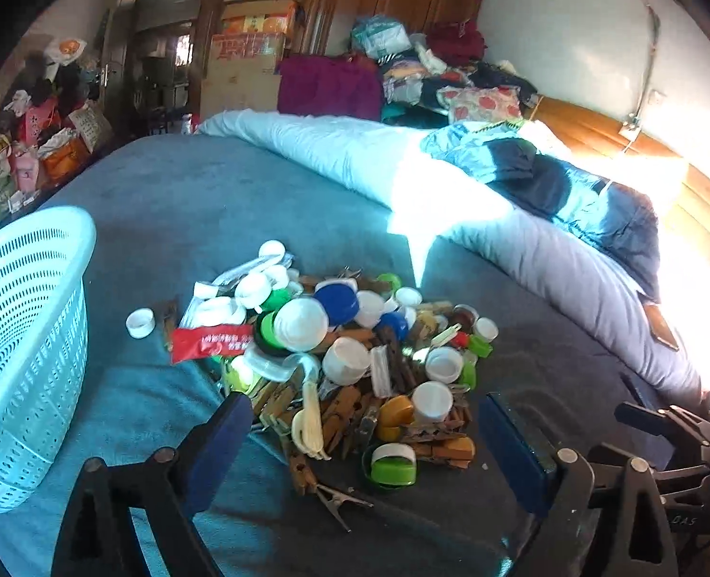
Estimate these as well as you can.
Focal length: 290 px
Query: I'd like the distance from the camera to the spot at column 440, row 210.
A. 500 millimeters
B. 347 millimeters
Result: A.
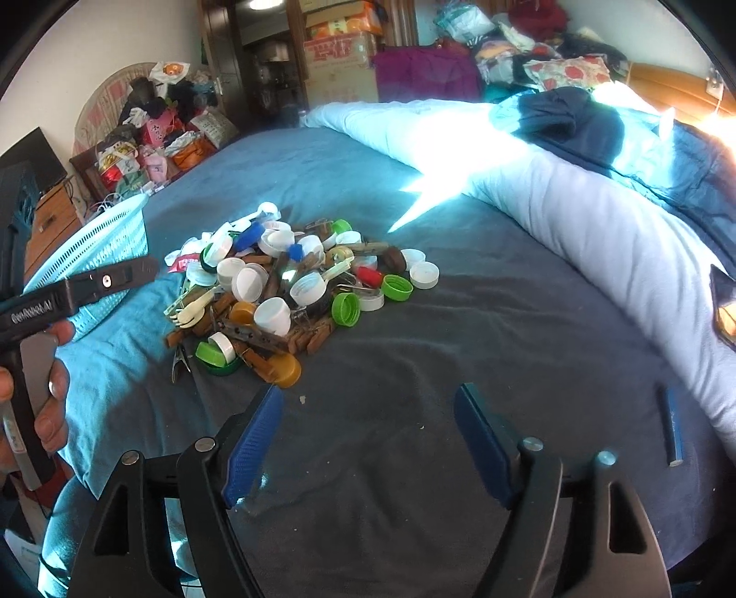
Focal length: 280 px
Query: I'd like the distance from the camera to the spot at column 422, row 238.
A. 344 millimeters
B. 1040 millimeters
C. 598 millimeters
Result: A.
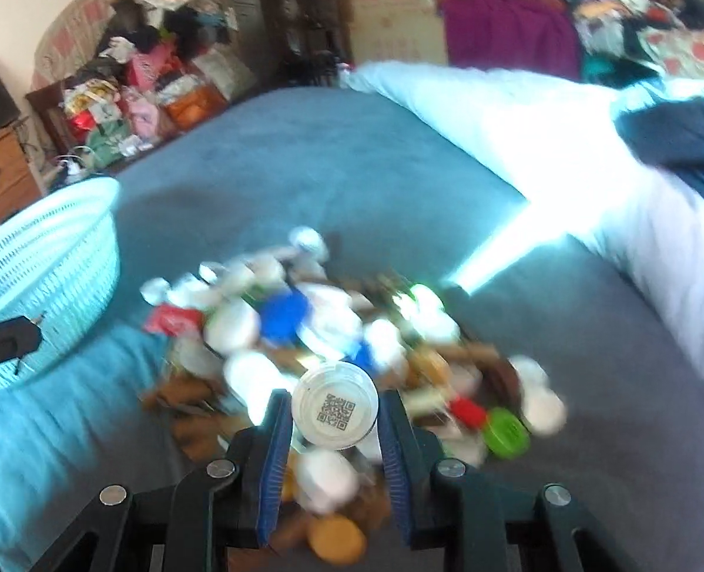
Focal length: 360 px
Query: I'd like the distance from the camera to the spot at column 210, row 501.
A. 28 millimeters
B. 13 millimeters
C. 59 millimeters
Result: C.
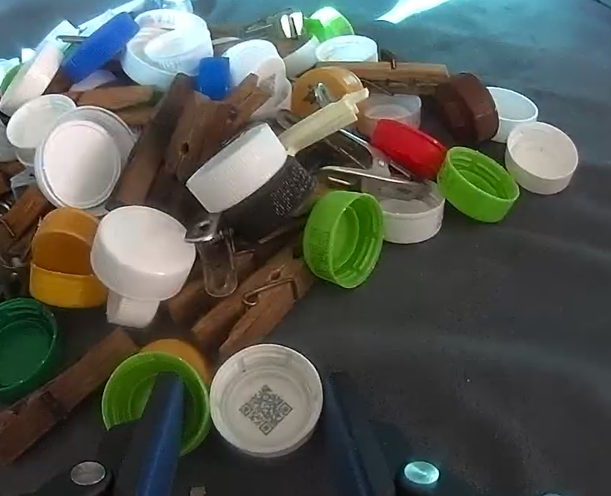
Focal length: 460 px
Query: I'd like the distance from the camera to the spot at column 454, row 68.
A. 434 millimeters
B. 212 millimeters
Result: B.
